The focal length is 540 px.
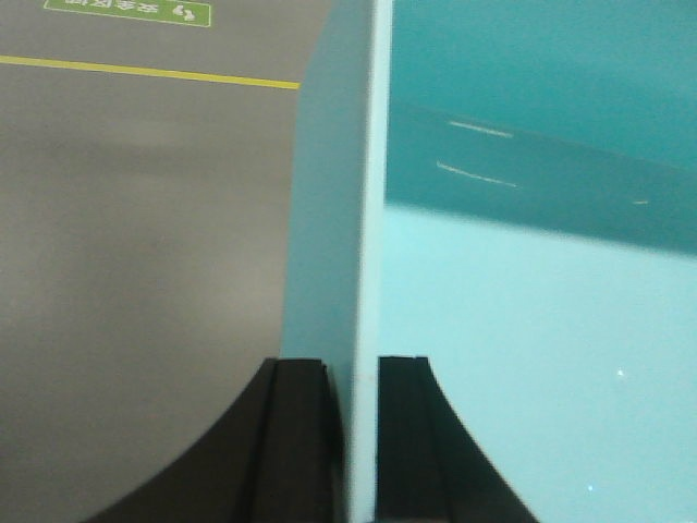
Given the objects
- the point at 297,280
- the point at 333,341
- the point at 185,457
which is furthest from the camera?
the point at 297,280

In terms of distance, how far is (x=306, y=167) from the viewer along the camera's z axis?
177 millimetres

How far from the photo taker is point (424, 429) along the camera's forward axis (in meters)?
0.084

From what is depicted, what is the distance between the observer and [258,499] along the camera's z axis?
74 mm

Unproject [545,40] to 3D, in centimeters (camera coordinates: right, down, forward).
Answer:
(8.0, -7.5, 20.7)

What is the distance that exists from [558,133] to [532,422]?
0.130 metres

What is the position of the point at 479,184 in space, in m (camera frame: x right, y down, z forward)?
(0.062, -0.023, 0.233)

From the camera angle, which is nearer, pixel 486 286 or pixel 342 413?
pixel 342 413

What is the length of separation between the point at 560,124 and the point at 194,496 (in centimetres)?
22.9

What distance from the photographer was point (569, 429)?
0.208 m

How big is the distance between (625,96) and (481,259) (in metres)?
0.112

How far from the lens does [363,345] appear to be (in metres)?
0.095

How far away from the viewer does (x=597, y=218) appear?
0.237 m

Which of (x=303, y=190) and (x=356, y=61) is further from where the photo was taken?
(x=303, y=190)

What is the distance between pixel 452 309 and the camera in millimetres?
197

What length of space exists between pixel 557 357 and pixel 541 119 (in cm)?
10.5

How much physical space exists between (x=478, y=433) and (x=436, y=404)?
122 mm

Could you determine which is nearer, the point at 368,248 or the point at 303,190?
the point at 368,248

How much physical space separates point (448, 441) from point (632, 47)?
20.5 cm

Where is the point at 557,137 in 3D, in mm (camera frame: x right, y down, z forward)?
(104, -47, 253)

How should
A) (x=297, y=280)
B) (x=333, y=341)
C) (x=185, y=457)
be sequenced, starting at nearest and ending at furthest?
(x=185, y=457) < (x=333, y=341) < (x=297, y=280)

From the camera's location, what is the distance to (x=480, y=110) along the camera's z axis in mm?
236

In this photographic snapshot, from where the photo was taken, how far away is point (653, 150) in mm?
273
